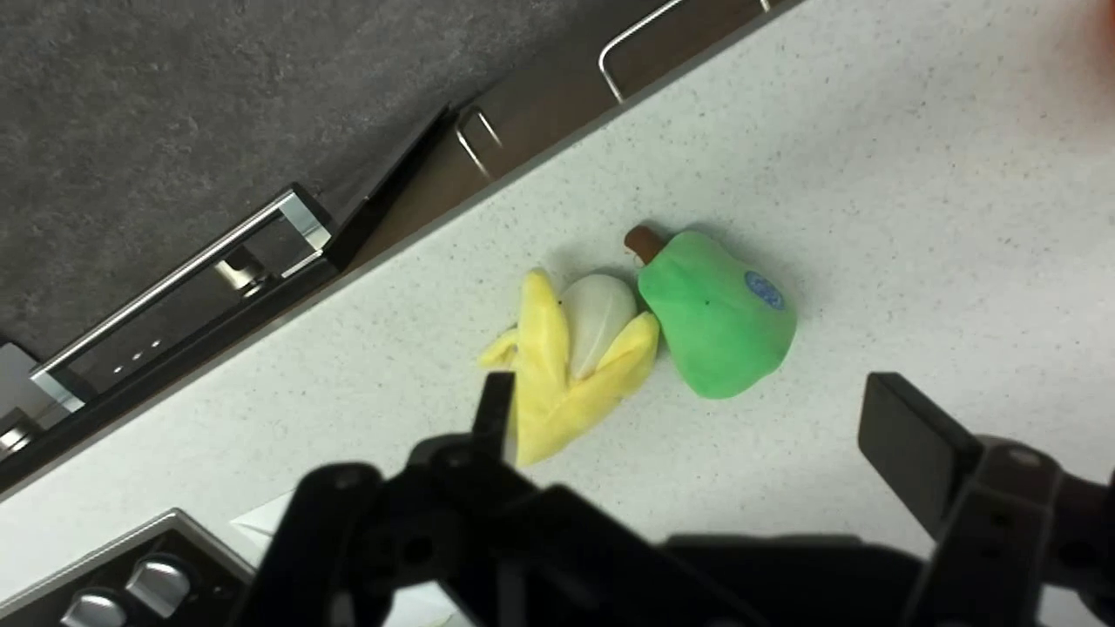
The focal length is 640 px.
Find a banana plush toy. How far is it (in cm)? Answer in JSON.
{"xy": [578, 349], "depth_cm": 32.2}
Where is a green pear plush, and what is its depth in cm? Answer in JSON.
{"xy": [726, 314], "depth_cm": 30.4}
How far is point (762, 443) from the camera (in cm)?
41.1
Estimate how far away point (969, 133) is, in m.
0.31
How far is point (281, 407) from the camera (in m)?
0.41
